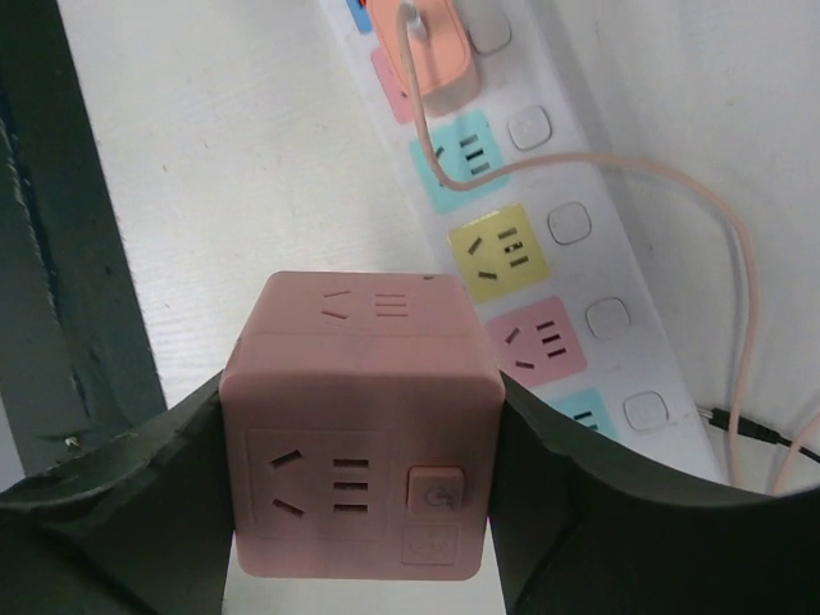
The breadth of the pink cube adapter @ <361, 423> is about 5.5 cm.
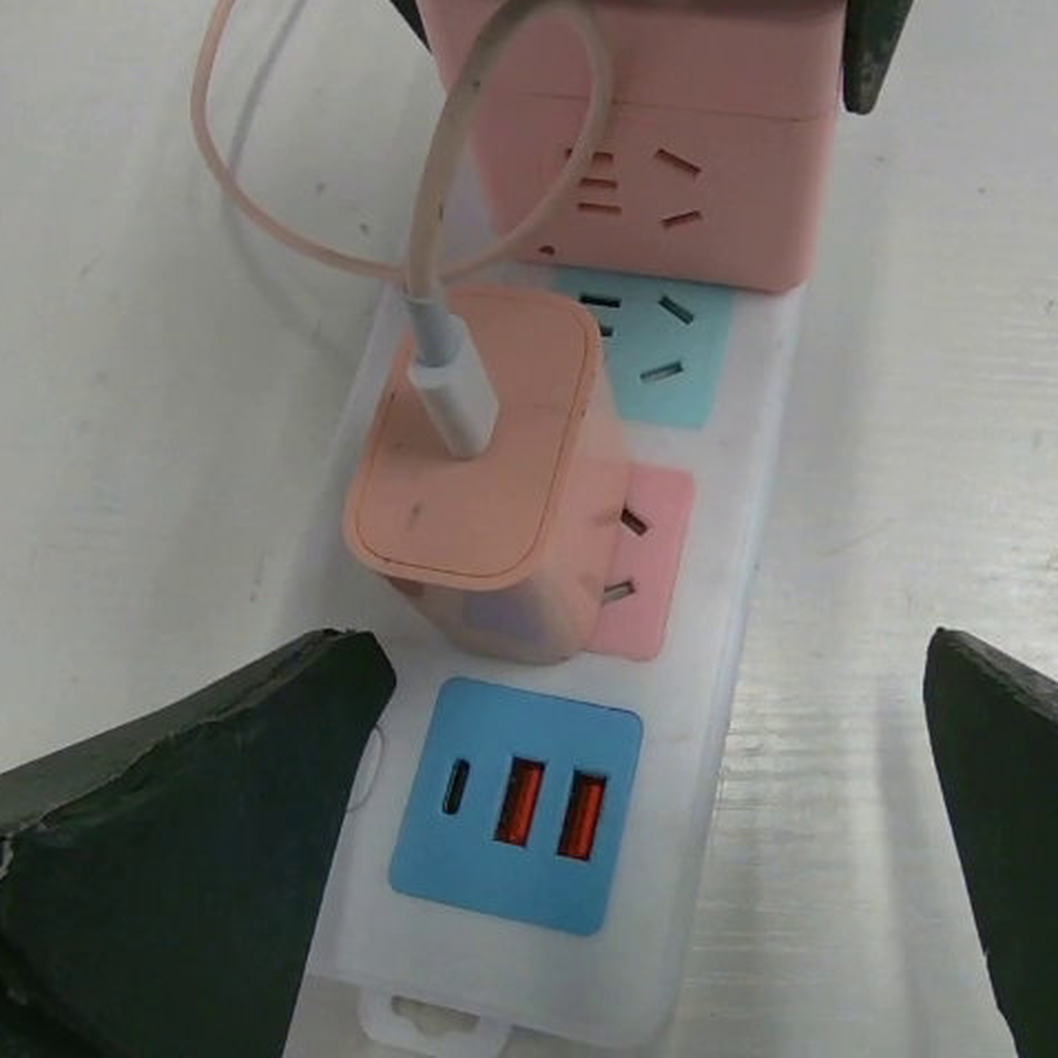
The breadth of the blue USB panel @ <516, 804> is about 3.6 cm.
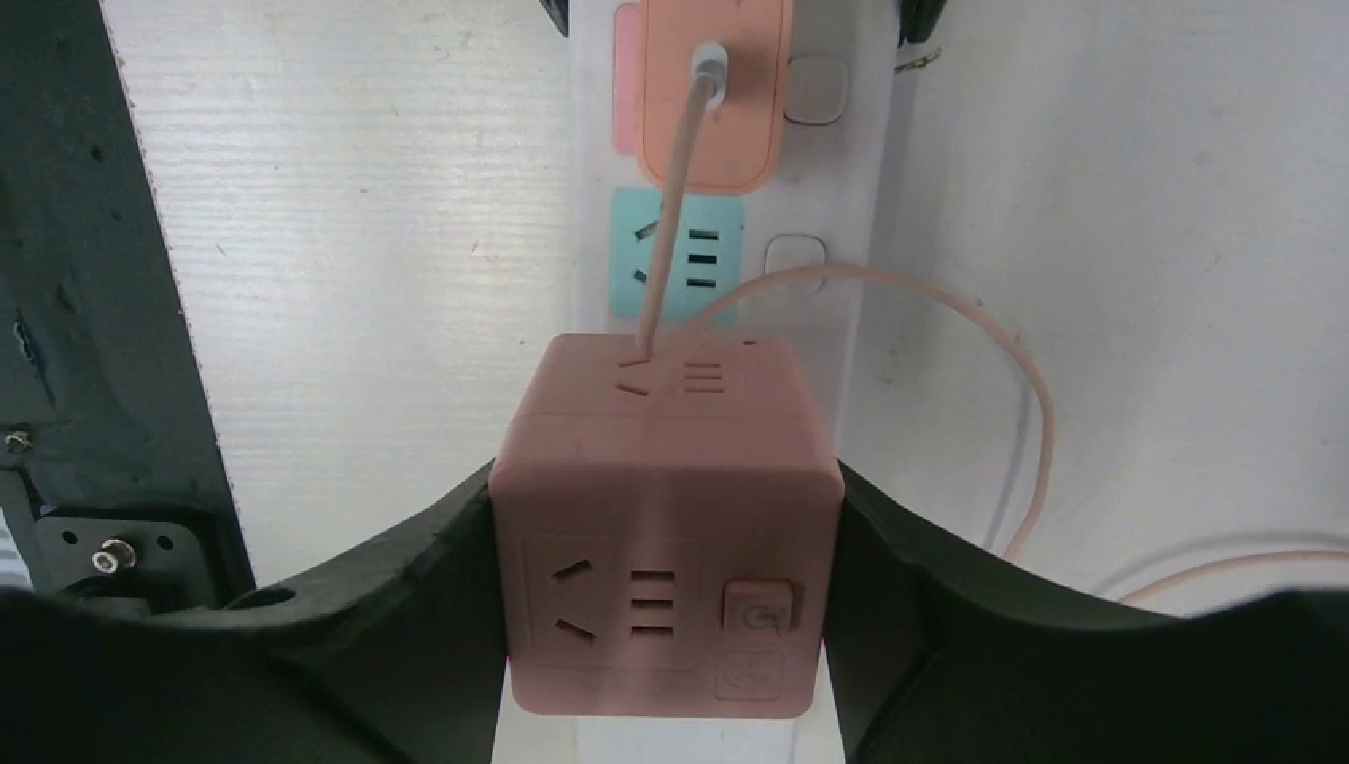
The breadth of the pink cube plug @ <665, 526> is about 5.5 cm.
